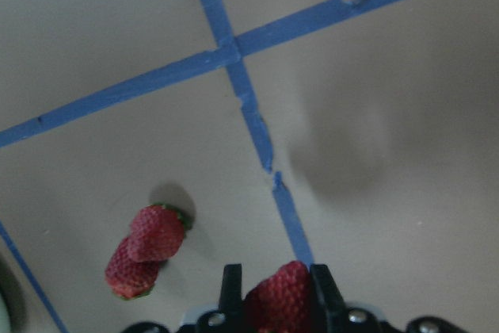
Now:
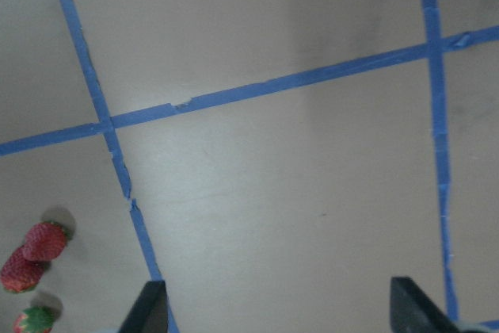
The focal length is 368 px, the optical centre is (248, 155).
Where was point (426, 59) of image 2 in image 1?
out of view
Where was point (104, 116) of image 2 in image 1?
[224, 36]
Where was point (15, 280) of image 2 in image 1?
[124, 283]
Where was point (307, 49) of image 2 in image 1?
out of view
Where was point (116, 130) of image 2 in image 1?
[246, 59]
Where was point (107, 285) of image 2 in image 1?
hidden
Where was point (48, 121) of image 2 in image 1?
[144, 56]
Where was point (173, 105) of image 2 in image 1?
[345, 0]
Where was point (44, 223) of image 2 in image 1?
[153, 208]
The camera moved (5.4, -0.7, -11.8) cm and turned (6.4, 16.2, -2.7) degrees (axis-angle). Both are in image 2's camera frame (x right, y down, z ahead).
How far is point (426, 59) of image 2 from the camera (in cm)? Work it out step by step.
Match in image 1: out of view, so can't triangulate
Depth by eye ~ 25.3 cm
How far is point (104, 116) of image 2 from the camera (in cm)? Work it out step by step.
Match in image 1: (224, 36)
Lens distortion: small
Without the rotation = (224, 36) rotated by (-6.4, -16.2, 2.7) degrees = (122, 71)
Disparity in y = 71 - 116 = -45 px
Pixels from centre = 71 - 155 = -84 px
Depth = (focal length * move down - pixels from centre * move ahead) / disparity = (368 * (-0.7) - (-84) * (-11.8)) / (-45) = (-257.6 - 991.2) / (-45) = -1248.8 / (-45) = 27.8 cm
